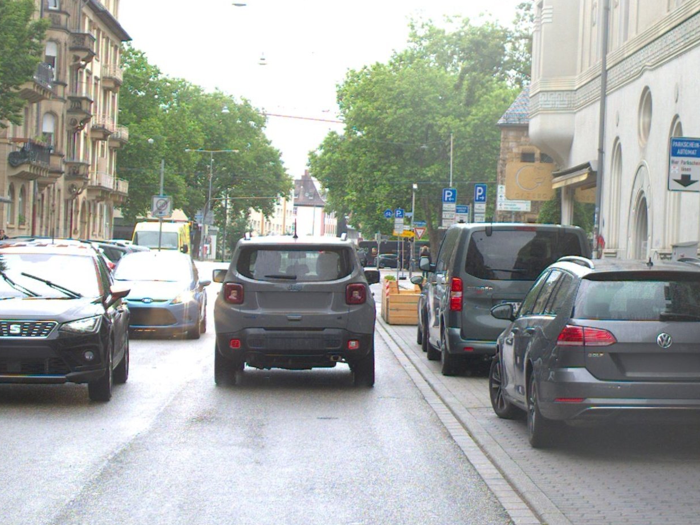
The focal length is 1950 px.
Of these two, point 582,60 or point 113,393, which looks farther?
point 582,60

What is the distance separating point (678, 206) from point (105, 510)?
857 inches

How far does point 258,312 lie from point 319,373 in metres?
0.92

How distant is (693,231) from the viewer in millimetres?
31496

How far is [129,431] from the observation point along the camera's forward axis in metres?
16.2

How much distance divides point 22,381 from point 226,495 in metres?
7.04

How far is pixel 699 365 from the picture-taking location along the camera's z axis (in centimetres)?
1414

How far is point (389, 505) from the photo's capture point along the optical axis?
38.6 ft

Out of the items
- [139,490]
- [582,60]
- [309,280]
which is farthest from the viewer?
[582,60]

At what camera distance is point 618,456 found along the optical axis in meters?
14.6

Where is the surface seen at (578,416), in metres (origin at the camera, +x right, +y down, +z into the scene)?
(1.67, 1.12, 14.27)

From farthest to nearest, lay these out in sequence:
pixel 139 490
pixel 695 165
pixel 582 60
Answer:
pixel 582 60, pixel 695 165, pixel 139 490

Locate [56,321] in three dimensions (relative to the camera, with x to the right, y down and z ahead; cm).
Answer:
(-282, 57, 1874)

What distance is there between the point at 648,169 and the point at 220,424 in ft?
64.0

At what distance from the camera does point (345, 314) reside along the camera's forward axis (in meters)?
20.8

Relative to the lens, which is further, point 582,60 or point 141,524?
point 582,60

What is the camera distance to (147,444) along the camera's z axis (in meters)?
15.2

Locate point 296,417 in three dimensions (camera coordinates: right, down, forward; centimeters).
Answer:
(-48, 140, 1772)

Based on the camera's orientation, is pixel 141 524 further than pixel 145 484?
No

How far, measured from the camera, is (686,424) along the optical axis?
1417cm

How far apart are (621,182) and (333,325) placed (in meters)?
18.7

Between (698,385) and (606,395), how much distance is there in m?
0.67

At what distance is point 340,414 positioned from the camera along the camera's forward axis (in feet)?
59.9
